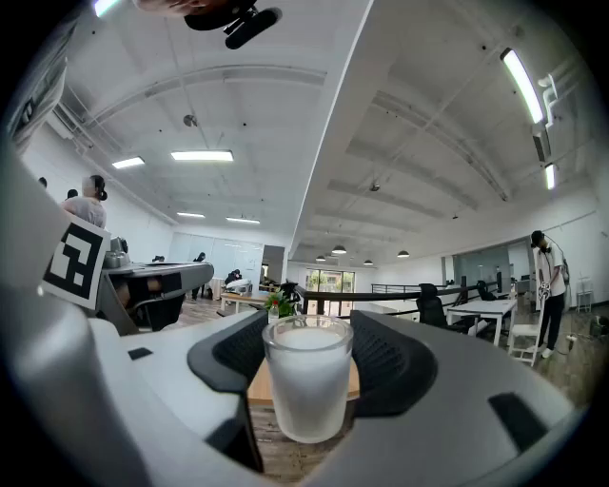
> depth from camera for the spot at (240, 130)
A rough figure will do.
235 cm
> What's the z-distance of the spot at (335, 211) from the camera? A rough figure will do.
548 cm
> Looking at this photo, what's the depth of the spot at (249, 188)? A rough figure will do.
443 cm
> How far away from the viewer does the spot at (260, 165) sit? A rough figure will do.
337 cm
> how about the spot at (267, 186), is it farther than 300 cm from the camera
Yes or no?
yes
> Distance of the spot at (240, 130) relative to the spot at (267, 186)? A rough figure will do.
203 cm
